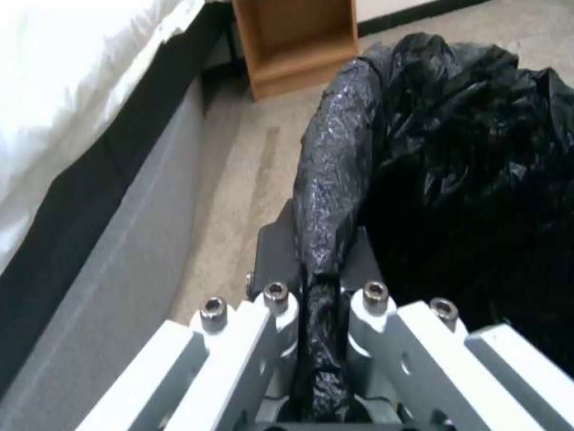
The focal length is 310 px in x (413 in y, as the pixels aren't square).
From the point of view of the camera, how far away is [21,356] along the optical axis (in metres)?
0.35

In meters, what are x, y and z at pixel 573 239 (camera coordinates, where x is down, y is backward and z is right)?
(0.011, -0.187, 0.173)

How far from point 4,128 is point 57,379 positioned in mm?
230

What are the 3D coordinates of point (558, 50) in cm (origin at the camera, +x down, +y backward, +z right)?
(-35.2, -88.0, 77.2)

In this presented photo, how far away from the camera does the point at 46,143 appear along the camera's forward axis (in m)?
0.35

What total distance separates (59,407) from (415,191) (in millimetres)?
453

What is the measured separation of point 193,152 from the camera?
0.85 meters

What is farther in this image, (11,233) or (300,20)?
(300,20)

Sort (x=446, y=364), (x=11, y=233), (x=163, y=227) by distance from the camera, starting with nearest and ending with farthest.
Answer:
(x=446, y=364) < (x=11, y=233) < (x=163, y=227)

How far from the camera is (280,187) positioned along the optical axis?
31.01 inches

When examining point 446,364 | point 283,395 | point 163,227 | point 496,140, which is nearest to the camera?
point 446,364

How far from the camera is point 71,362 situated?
394 millimetres

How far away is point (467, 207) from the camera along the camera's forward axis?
18.8 centimetres

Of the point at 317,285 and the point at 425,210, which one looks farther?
the point at 425,210

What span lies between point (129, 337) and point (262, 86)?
2.775ft

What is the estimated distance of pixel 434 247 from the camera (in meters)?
0.20

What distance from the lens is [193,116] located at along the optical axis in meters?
0.90

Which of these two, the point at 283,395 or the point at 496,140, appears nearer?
the point at 283,395

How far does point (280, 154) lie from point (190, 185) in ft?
0.85

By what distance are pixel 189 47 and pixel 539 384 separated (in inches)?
37.04

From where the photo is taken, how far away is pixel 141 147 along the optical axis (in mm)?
613

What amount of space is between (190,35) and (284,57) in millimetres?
420

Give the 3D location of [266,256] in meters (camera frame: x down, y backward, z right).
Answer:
(0.011, -0.109, -0.007)
